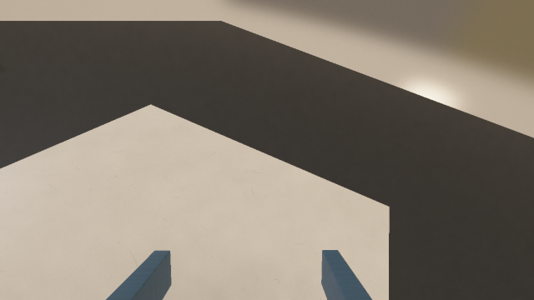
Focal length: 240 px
[request] Relative move from jaws to point column 153, row 198 in inches? Answer in JSON. Use signs: + is left and up and forward.
[reply] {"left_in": 3.5, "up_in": 0.7, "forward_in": 3.1}
[request] How far do the arm's fingertips sit from point column 62, row 282 in inches? Answer in JSON.
[reply] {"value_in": 4.7}
[request] sideways + vertical offset from gripper axis to point column 163, row 118
Report lengths in inches. Answer in JSON. Positive means left and up.
[reply] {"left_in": 4.9, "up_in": 3.7}
[request] Would moving the gripper 3.1 inches in its pointing direction leave it still before point column 163, row 118? Answer in JSON.
[reply] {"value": true}
